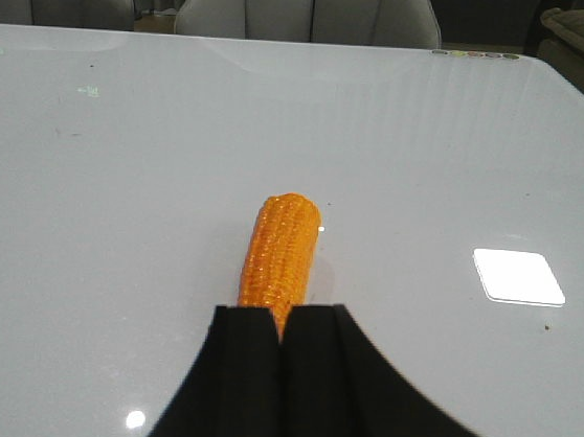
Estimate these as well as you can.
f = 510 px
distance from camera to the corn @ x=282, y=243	330 millimetres.
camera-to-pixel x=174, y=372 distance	295 millimetres.
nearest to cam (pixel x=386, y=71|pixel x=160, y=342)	Pixel x=160, y=342.
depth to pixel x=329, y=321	105 millimetres.
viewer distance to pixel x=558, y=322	349 millimetres.
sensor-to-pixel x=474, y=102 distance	669 millimetres.
